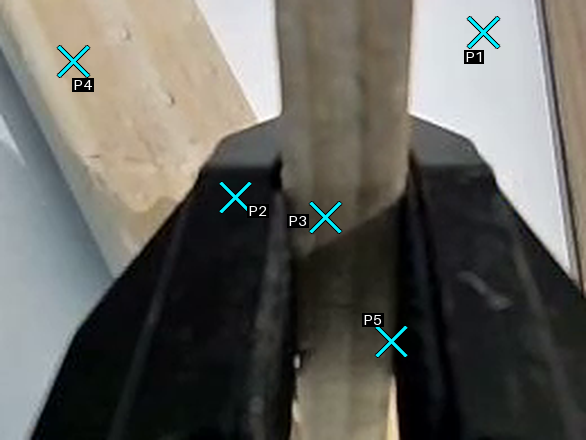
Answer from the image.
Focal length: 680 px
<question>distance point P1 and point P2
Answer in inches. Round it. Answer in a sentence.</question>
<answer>I get 6 inches.</answer>
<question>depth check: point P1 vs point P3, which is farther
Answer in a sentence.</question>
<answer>That's point P1.</answer>
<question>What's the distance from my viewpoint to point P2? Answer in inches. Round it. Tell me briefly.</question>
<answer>Roughly 3 inches.</answer>
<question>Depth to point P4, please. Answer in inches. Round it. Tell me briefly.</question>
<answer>About 5 inches from the camera.</answer>
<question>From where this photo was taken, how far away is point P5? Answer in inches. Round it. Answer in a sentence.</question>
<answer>I'd say 3 inches.</answer>
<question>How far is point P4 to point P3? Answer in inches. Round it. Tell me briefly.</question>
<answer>Around 3 inches, point to point.</answer>
